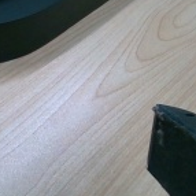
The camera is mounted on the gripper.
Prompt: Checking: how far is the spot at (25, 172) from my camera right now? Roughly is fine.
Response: Depth: 0.14 meters.

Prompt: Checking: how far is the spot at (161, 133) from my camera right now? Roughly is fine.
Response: Depth: 0.10 meters.

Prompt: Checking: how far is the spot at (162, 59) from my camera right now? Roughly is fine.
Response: Depth: 0.21 meters.

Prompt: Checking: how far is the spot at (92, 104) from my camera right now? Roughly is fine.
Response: Depth: 0.18 meters.

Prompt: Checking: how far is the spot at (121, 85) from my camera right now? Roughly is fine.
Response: Depth: 0.19 meters.

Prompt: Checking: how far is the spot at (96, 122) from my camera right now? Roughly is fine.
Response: Depth: 0.17 meters.

